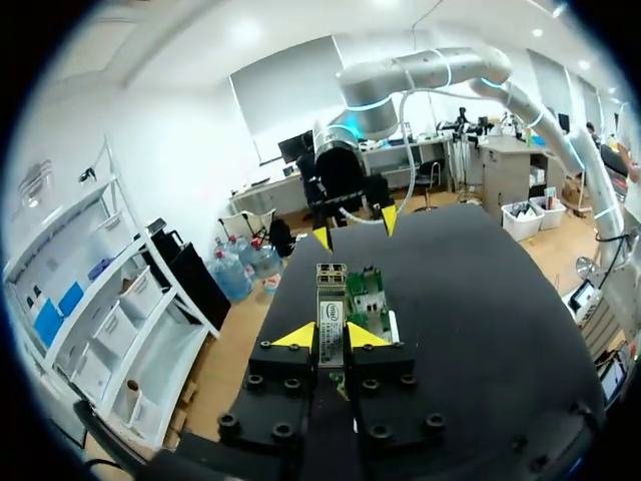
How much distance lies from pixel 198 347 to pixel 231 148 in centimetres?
273.2

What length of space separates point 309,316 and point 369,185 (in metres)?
0.303

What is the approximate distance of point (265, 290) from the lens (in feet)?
5.935

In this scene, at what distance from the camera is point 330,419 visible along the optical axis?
242 millimetres

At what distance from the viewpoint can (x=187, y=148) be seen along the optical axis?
1.879 meters

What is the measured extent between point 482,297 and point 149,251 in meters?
1.640

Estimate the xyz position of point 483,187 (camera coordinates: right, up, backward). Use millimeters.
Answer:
(1612, 603, -1738)

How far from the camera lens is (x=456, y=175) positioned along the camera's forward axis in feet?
7.431

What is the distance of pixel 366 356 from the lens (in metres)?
0.076

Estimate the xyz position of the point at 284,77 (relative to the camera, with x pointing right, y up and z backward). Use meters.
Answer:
(-0.648, 2.384, -2.252)

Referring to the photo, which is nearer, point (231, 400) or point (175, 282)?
point (231, 400)

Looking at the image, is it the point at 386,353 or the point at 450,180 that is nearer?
the point at 386,353

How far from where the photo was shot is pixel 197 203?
2.021 metres

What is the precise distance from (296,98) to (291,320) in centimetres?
301.5

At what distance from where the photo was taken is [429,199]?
2209 millimetres

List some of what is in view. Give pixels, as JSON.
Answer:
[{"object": "module", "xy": [331, 306]}]

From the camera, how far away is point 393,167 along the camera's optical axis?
100.50 inches

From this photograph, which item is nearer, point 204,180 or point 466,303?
point 466,303
